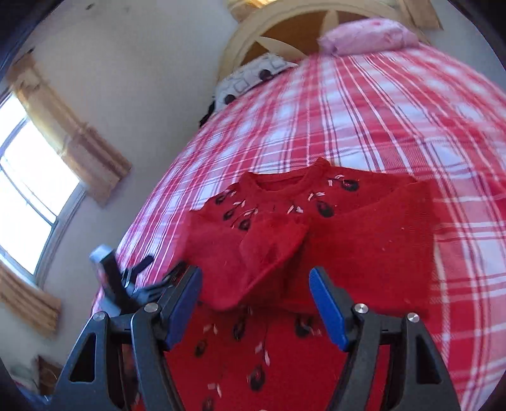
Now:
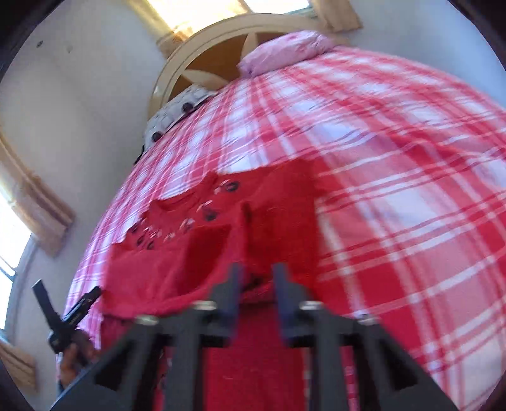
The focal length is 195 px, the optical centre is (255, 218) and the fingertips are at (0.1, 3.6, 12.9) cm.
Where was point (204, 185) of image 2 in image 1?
[314, 172]
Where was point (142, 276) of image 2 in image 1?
[233, 259]
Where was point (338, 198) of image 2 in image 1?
[447, 230]
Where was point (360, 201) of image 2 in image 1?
[463, 239]
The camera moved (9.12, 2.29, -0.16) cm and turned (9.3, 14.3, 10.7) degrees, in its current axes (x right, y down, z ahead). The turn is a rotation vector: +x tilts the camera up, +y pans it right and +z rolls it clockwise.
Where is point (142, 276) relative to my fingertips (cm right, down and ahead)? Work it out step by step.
In image 1: (233, 259)
Lens distortion: too large to triangulate
Estimated depth ~ 24.2 cm
Right of the camera ~ -16.6 cm
Down from the camera ~ 8.6 cm
Offset = (right, down, depth) - fingertips = (-16.6, 8.6, 24.2) - (0.1, 3.6, 12.9) = (-16.7, 5.0, 11.3) cm
Between the fingers? no
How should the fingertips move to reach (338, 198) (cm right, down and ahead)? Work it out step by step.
In image 1: (447, 230)
Lens distortion: too large to triangulate
Estimated depth ~ 18.2 cm
Right of the camera ~ 8.3 cm
Down from the camera ~ -2.0 cm
Offset = (right, down, depth) - fingertips = (8.3, -2.0, 18.2) - (0.1, 3.6, 12.9) = (8.2, -5.6, 5.3) cm
Between the fingers? no
